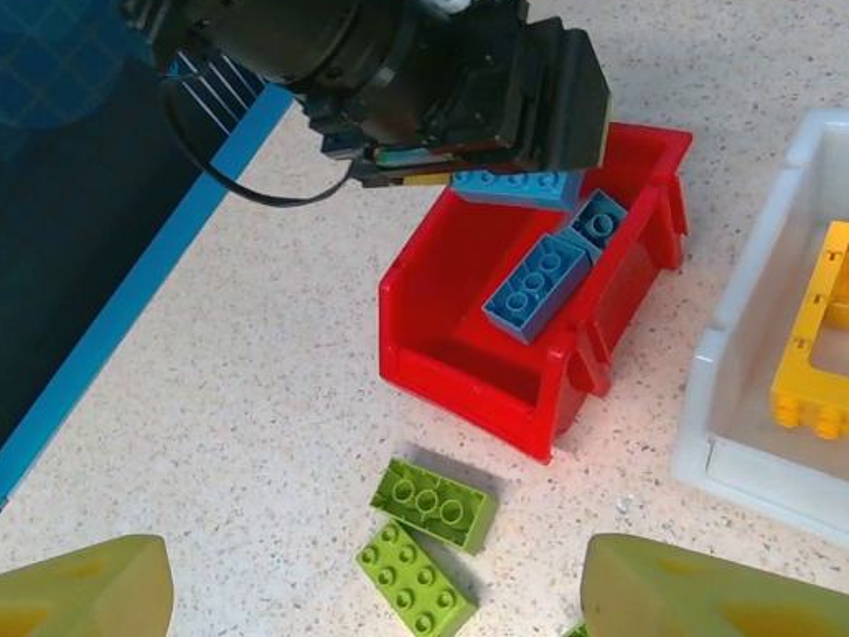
> Test item: indicate whether the small green brick seen at (416, 588) is located left or right of the gripper. Reply in plain English.
Hmm, right.
> Am I supposed to move up or down in my camera frame to point at the small green brick seen at (416, 588)? Reply in plain English.
Shift down.
> How far forward along the approach axis does the small green brick seen at (416, 588) sit relative to the gripper's fingertips? Round it. Reply in plain English.
Close to 17 cm.
